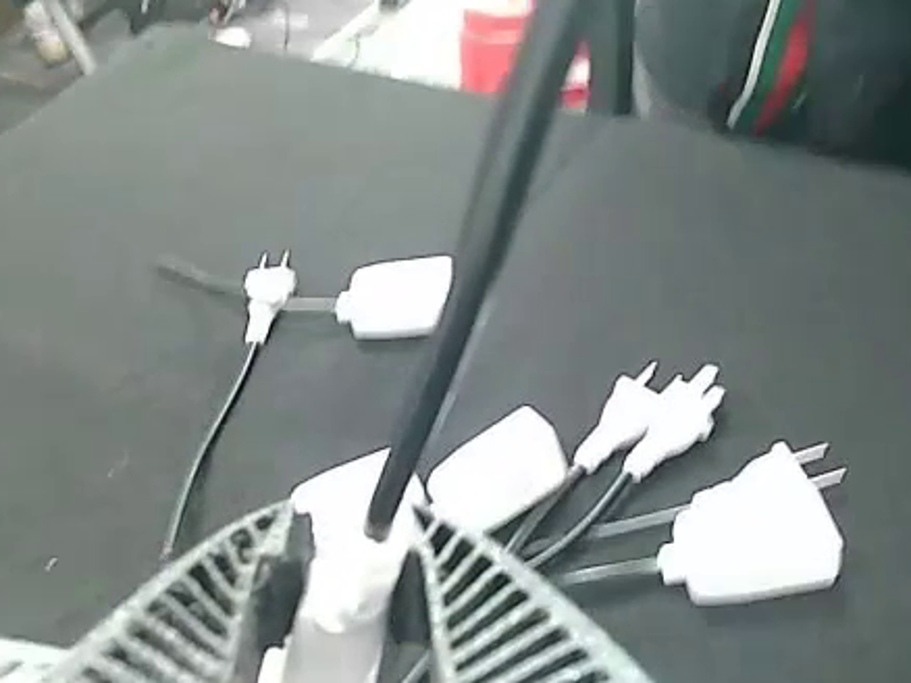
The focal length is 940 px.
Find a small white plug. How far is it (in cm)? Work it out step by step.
Position in the image: (687, 405)
Endpoints: (656, 467), (711, 364)
Span in the image = sqrt((711 - 656)^2 + (467 - 364)^2) = 117 px
True span: about 4.6 cm
Distance from the camera = focal length * true span / span in the image = 940 * 4.6 / 117 = 37.0 cm
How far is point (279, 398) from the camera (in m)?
0.421
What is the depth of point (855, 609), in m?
0.308
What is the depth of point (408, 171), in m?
0.505
